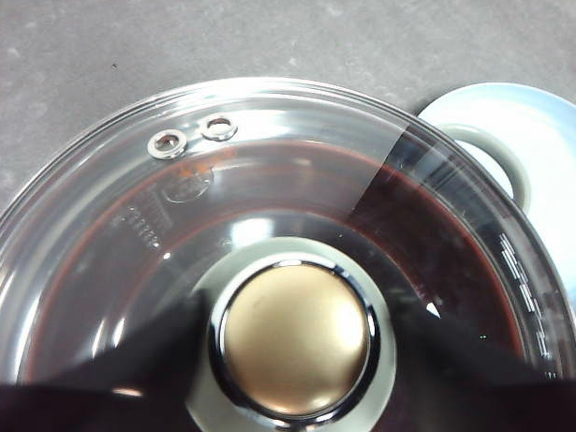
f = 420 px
Input: Say which is nearer to the lens: the spot at pixel (206,422) or the spot at pixel (289,159).
[A] the spot at pixel (289,159) [B] the spot at pixel (206,422)
Output: [B] the spot at pixel (206,422)
Input: How much further from the camera does the spot at pixel (360,143) appear to be than the knob near (296,338)?
[A] 2.4 cm [B] 4.6 cm [C] 9.1 cm
Output: [C] 9.1 cm
Input: depth of the spot at pixel (435,288)
[A] 18.4 cm [B] 11.4 cm
Output: [A] 18.4 cm
